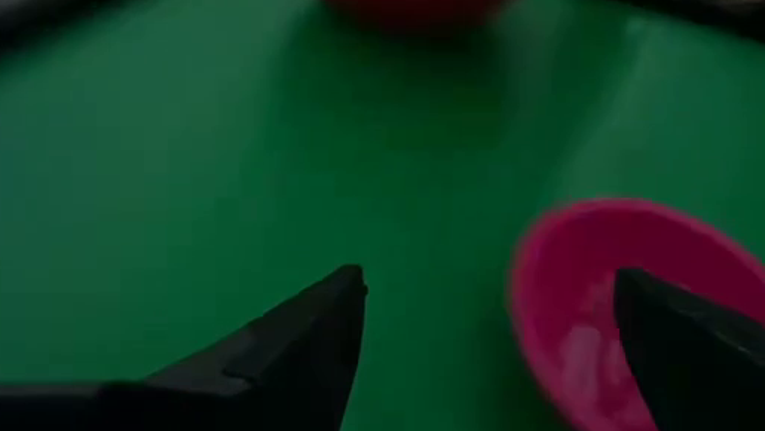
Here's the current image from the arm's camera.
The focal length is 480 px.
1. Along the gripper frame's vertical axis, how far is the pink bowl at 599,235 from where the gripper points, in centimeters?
3.5 centimeters down
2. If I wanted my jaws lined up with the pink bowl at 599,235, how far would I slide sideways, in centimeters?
5.8 centimeters right
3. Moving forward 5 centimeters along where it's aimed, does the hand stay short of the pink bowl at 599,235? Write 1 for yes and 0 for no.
1
